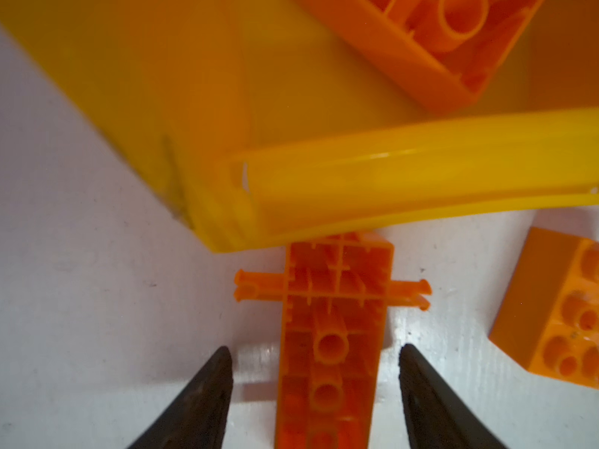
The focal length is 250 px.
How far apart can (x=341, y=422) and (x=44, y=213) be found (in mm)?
121

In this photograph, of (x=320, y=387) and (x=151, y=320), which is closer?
(x=320, y=387)

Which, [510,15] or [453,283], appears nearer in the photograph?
[510,15]

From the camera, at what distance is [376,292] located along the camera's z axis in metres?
0.075

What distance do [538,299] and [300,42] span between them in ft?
0.390

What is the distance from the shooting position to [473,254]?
0.098 meters

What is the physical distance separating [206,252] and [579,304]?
0.131m

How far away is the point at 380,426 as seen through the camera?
0.358 ft

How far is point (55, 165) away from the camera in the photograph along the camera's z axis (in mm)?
90

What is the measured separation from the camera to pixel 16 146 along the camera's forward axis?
0.088 meters

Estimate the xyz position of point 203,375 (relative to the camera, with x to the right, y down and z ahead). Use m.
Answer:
(-0.030, 0.045, 0.082)

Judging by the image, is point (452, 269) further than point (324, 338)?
Yes

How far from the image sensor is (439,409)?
6.1 centimetres

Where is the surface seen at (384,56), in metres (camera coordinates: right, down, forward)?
(0.025, -0.046, 0.071)

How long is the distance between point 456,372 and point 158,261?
129 millimetres

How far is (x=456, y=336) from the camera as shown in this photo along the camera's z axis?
0.340 feet

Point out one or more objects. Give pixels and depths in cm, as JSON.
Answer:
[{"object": "long jagged orange lego assembly", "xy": [329, 329], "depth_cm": 7.1}]

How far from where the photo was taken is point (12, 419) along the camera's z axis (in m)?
0.105
